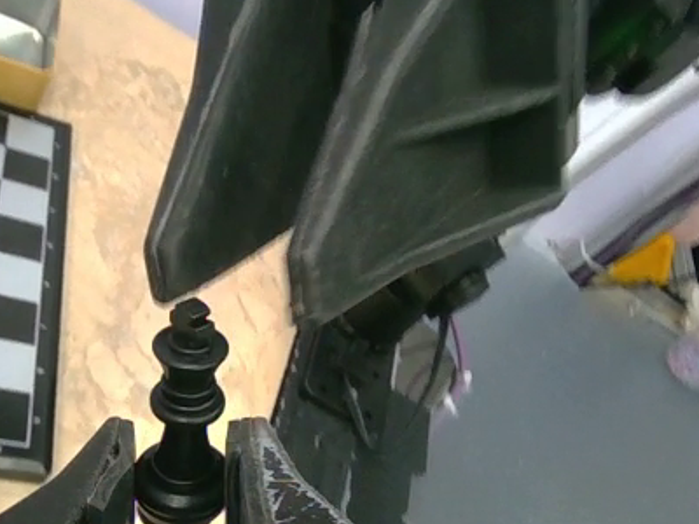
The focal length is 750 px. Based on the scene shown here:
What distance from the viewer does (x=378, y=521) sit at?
50.5 centimetres

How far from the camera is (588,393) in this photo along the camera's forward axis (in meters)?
0.76

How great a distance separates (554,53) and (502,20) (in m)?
0.01

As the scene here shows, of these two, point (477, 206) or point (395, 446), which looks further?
point (395, 446)

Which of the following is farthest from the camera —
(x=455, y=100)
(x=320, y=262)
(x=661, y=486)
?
(x=661, y=486)

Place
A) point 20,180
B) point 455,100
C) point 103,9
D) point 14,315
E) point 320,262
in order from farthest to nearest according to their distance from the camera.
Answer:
point 103,9
point 20,180
point 14,315
point 455,100
point 320,262

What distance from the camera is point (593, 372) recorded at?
0.79 meters

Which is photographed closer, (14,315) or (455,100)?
(455,100)

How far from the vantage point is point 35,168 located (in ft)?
1.65

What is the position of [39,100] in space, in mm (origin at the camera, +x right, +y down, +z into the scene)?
(-228, -119, 531)

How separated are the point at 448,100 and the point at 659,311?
0.88 metres

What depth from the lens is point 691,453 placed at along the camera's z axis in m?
0.80

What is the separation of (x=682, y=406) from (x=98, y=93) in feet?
2.23

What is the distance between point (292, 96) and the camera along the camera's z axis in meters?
0.16

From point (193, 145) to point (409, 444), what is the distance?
467 millimetres

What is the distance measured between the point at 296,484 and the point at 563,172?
9.5 centimetres

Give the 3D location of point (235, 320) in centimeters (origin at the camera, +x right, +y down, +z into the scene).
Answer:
(-8.6, 4.3, 54.9)

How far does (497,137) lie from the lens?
0.551ft

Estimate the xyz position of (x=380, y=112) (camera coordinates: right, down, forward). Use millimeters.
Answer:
(4, -24, 126)

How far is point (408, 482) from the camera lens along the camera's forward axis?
54.3cm

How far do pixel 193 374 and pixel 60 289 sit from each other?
1.213ft

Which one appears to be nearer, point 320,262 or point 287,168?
point 320,262

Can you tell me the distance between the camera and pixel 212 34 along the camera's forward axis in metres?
0.15
